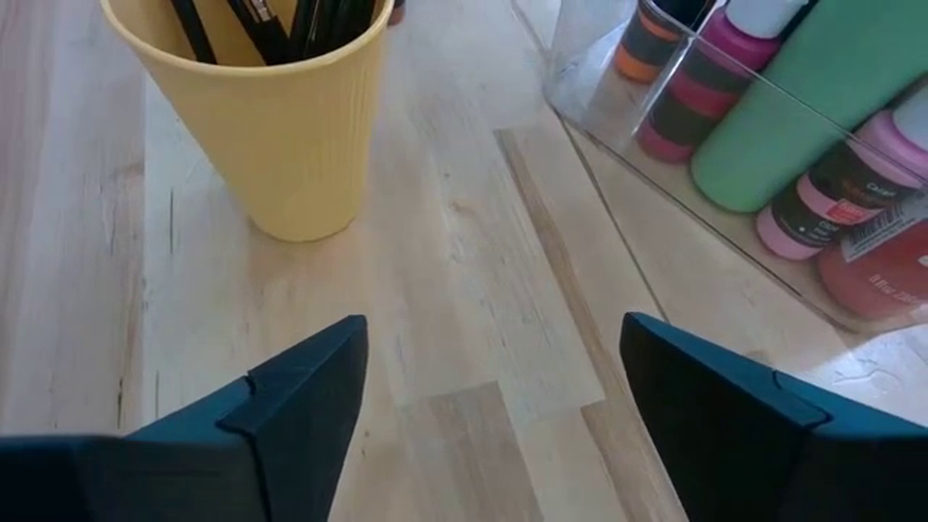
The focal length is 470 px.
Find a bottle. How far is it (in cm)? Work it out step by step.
Position in the image: (711, 81)
Opposite edges: (688, 52), (745, 89)
Apparent span = √((745 − 688)² + (89 − 52)²) = 68 px
True span ≈ 3.0 cm
Distance = focal length × true span ÷ apparent span = 470 × 3.0 ÷ 68 = 20.7 cm
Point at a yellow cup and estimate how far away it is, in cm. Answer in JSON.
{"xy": [279, 121], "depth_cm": 14.1}
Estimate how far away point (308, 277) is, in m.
0.210
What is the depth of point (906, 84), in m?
0.182
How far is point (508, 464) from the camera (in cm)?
18.3
